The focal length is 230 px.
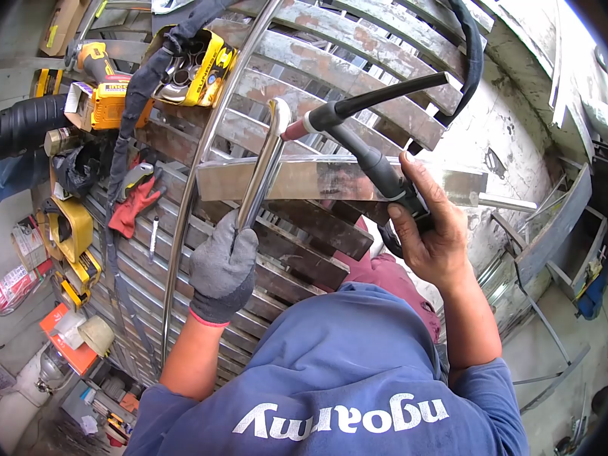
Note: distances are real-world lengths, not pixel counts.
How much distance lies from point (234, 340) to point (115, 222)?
422 millimetres

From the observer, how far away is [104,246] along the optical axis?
484 mm

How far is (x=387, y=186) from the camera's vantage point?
0.228 metres

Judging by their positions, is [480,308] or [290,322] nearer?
[480,308]

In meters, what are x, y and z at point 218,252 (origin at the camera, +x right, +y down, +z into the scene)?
(-0.107, 0.031, 0.280)

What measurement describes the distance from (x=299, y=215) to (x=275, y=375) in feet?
0.815

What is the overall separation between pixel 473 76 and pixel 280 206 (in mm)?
411

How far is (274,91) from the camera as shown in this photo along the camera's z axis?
1.017ft

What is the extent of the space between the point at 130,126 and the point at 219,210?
0.219 m

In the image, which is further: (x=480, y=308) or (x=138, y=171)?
(x=138, y=171)

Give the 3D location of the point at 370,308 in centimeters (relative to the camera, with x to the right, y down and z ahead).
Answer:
(10.9, 13.0, 35.3)

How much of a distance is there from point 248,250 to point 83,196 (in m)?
0.519

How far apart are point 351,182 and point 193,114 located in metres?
0.286

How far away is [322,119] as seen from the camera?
0.607 feet

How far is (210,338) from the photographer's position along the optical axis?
0.299 meters

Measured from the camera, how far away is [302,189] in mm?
291

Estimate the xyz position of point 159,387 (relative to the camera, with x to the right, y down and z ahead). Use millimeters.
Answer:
(-229, 259, 258)

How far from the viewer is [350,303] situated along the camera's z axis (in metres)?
0.373

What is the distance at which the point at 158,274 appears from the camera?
482 mm

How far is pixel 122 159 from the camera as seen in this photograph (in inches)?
12.25
